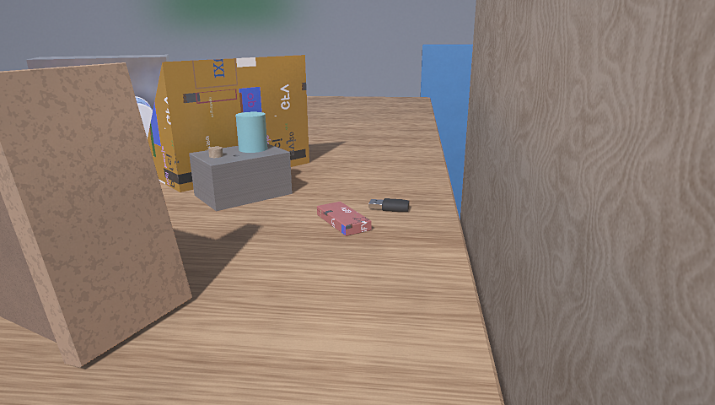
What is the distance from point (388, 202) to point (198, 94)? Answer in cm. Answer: Approximately 20.8 cm
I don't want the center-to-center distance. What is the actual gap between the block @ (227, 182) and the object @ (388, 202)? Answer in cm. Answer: Approximately 8.2 cm
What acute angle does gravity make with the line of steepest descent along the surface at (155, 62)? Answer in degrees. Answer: Approximately 0 degrees
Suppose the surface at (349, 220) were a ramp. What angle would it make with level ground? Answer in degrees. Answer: Approximately 2 degrees
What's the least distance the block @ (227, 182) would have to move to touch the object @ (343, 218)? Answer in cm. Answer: Approximately 6.3 cm
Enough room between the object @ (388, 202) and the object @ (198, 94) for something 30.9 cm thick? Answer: No
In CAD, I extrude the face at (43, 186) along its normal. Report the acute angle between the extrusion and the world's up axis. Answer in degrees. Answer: Approximately 79 degrees
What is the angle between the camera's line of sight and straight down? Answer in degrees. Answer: Approximately 70 degrees
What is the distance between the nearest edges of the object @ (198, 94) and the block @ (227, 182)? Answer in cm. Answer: Approximately 1.8 cm
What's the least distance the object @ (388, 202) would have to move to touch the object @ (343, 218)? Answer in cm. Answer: Approximately 2.1 cm
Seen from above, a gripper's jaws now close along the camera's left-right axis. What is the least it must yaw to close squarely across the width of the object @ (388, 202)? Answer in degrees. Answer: Approximately 78 degrees
